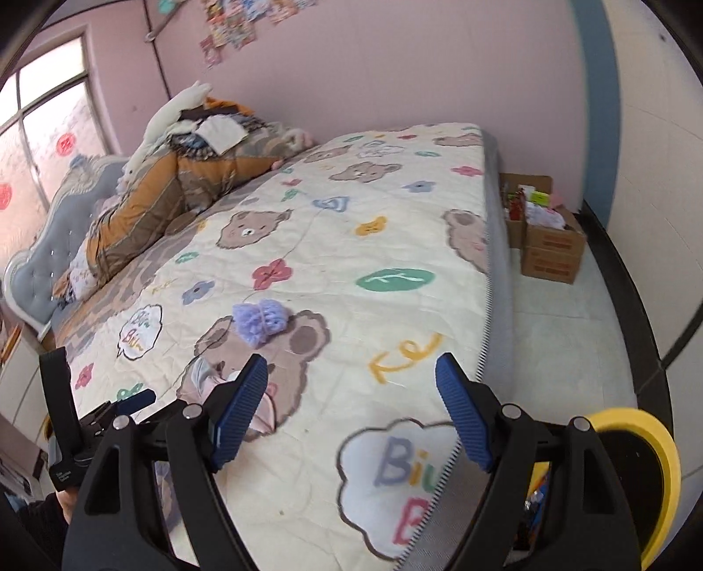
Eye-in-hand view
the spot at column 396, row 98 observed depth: 122.2 centimetres
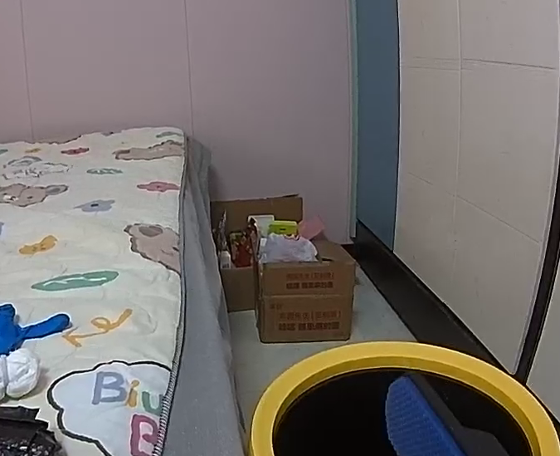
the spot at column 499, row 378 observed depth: 46.4 centimetres
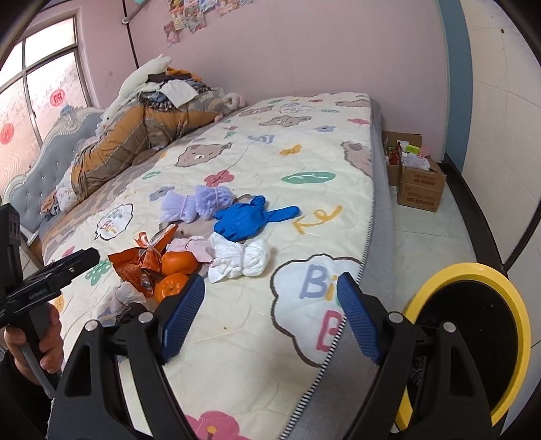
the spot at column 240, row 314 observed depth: 21.2 centimetres
